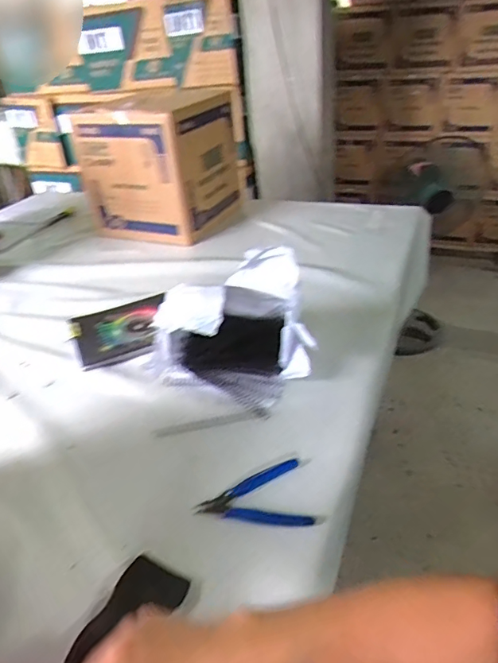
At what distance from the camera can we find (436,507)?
1.36 metres

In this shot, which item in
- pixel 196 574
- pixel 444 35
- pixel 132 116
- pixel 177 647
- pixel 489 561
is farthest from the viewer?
pixel 444 35

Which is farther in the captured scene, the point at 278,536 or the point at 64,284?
the point at 64,284

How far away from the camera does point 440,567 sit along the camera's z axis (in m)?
1.23

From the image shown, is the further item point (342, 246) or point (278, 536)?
point (342, 246)

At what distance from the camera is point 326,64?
1.53 m

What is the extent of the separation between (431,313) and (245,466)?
189.7 cm

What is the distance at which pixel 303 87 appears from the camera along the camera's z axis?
1519 mm

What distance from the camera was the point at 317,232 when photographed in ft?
3.55

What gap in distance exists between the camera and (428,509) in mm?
1349

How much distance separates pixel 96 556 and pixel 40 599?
5.8 cm

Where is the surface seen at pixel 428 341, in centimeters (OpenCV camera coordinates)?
(77.2, 4.3, 203.5)

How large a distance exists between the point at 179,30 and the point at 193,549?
1.62 meters

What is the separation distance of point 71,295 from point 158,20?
1.11 meters

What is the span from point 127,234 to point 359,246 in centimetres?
53.7

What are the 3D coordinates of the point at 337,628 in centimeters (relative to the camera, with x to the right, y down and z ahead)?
(5.7, 19.3, 30.7)

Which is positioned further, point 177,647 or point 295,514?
point 295,514

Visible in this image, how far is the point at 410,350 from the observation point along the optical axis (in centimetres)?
210.3

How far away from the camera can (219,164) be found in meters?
1.12

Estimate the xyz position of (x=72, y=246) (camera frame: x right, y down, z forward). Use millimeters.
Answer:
(-425, -206, 1141)

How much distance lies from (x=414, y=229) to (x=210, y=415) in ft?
2.31

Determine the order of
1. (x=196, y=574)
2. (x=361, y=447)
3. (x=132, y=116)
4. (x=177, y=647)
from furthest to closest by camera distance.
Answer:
(x=132, y=116), (x=361, y=447), (x=196, y=574), (x=177, y=647)

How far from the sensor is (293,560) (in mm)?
439
